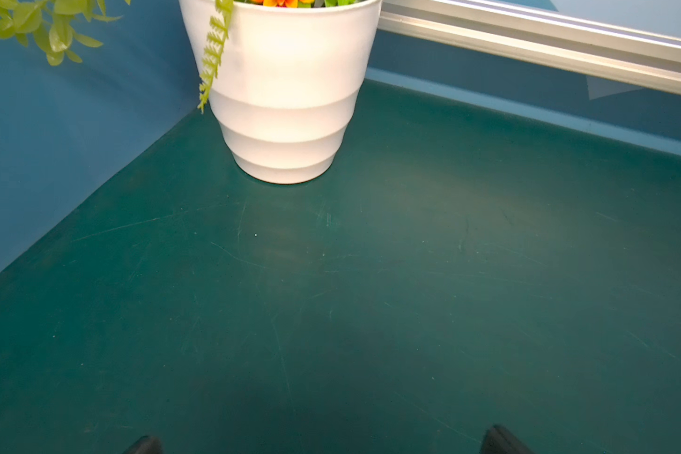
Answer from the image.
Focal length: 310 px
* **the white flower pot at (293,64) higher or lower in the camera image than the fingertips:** Higher.
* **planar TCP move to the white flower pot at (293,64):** Left: 0.5 inches, up: 3.8 inches.
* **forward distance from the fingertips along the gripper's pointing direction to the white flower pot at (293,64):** 5.2 inches.
